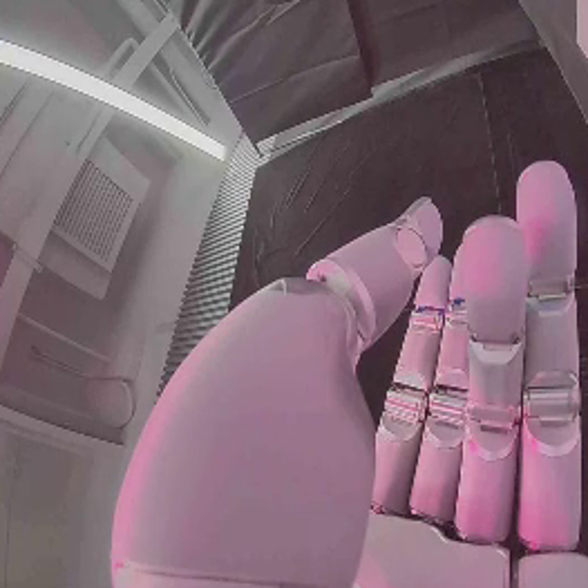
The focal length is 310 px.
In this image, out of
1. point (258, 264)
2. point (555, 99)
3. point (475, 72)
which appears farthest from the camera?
point (258, 264)

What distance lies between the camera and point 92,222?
161.5 centimetres

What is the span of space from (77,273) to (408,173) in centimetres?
172.1

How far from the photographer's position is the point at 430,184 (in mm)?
803

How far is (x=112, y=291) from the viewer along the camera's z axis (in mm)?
1668

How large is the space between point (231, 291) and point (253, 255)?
15.1cm

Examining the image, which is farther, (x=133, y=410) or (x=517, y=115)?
(x=133, y=410)

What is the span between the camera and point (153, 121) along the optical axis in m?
1.487

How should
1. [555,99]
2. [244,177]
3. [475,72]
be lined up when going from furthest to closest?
[244,177] > [475,72] > [555,99]

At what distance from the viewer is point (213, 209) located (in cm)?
174.5

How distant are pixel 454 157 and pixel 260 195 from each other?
2.915 ft

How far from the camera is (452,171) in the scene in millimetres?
767

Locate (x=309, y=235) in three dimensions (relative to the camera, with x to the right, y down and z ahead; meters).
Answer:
(0.053, -0.165, 1.076)

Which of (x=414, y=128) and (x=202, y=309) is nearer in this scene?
(x=414, y=128)

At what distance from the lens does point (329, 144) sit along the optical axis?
1.205 meters

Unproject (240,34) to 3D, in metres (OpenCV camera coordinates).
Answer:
(-0.225, -0.773, 1.010)

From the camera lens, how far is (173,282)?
64.97 inches

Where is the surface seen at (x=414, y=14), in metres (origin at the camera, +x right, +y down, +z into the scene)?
(0.353, -0.744, 0.800)

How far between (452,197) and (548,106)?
38.3 centimetres

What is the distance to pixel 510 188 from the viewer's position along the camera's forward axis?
0.631 metres

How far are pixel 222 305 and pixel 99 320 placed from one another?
87.8 centimetres

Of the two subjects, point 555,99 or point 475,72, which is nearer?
point 555,99

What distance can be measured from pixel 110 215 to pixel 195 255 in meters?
0.621
